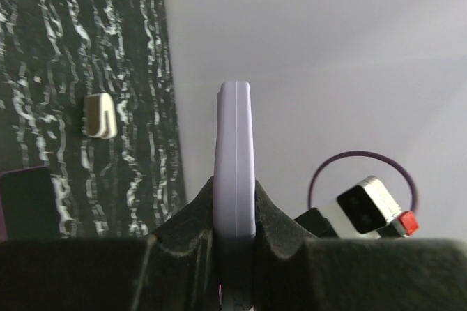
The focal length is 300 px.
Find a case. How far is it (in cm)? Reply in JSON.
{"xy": [234, 143], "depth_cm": 10.2}
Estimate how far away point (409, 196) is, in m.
0.689
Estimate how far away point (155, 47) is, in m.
0.668
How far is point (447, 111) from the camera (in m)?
0.653
